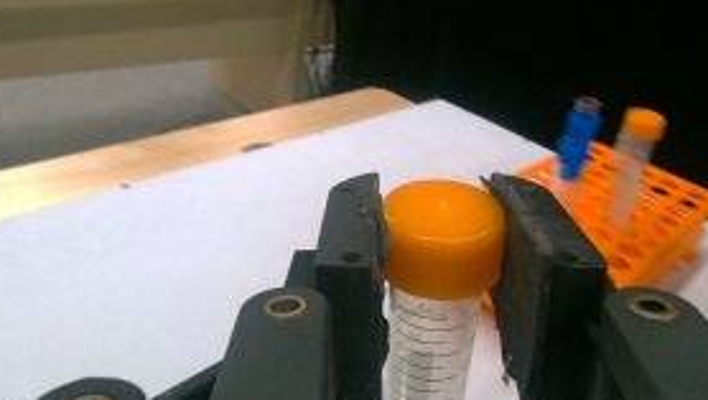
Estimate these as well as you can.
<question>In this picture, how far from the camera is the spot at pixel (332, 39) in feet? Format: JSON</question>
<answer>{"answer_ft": 6.3}</answer>
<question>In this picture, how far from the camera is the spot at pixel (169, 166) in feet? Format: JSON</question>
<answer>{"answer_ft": 1.6}</answer>
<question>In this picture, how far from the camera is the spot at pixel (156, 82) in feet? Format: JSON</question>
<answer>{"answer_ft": 7.5}</answer>
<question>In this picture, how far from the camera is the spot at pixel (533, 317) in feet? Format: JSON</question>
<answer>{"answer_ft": 0.3}</answer>
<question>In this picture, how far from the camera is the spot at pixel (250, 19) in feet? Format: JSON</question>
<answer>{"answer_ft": 5.9}</answer>
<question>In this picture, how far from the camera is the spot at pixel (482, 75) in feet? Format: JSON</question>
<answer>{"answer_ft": 4.5}</answer>
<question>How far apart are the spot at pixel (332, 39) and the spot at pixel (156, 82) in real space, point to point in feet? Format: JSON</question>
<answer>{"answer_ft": 2.7}</answer>
